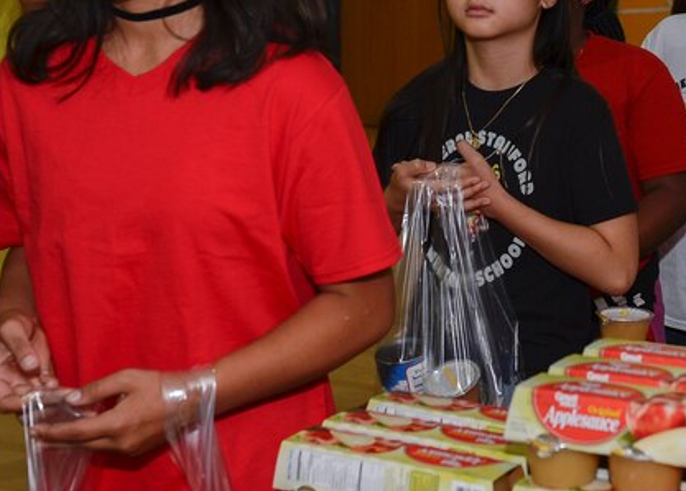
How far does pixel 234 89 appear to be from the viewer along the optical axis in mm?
1443

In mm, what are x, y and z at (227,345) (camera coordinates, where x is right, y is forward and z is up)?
(-112, 1489, -96)

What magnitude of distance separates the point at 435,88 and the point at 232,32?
2.73 feet

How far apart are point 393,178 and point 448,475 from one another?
77 cm

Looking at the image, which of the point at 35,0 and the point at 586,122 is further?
the point at 35,0

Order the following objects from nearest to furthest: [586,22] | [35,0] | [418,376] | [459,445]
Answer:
[459,445] → [418,376] → [586,22] → [35,0]

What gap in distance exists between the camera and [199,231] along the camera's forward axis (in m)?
1.45

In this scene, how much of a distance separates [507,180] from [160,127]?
2.60 ft

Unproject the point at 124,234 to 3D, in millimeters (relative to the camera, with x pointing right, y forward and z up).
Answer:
(-210, 1469, 11)

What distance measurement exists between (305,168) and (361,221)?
7 cm

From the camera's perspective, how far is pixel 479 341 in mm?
1914

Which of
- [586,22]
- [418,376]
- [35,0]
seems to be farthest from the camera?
[35,0]

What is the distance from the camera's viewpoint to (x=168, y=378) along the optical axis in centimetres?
137

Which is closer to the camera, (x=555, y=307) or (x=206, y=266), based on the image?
(x=206, y=266)

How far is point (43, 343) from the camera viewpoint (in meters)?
1.57

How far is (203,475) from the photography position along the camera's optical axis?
4.53 feet

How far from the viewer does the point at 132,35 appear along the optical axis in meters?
1.53

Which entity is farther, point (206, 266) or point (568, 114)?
point (568, 114)

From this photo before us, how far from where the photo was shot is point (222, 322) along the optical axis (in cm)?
148

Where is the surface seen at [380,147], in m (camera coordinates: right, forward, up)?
(0.06, 2.33, 0.15)

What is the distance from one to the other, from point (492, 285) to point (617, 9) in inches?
142

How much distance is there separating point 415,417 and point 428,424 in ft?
0.07

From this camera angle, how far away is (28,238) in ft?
5.17
